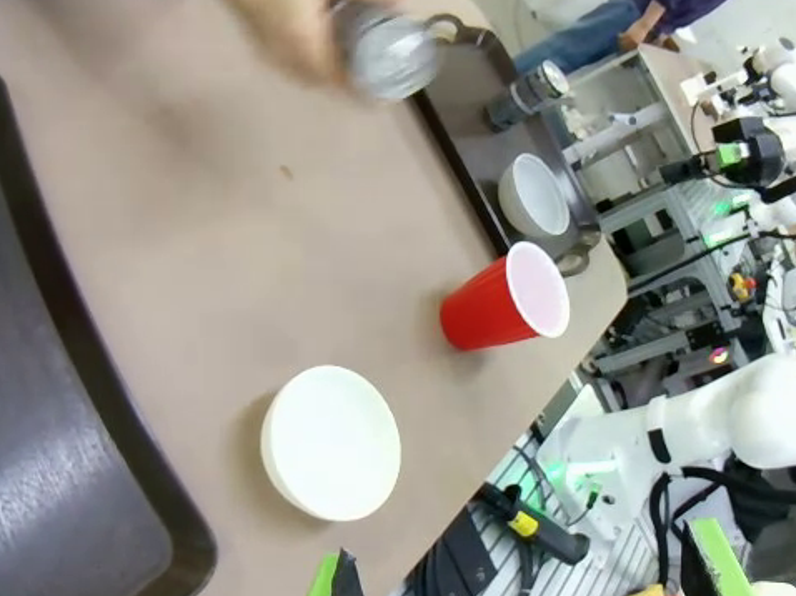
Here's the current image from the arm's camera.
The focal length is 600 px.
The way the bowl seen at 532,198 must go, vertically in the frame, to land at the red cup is down.
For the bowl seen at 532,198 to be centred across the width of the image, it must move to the left.
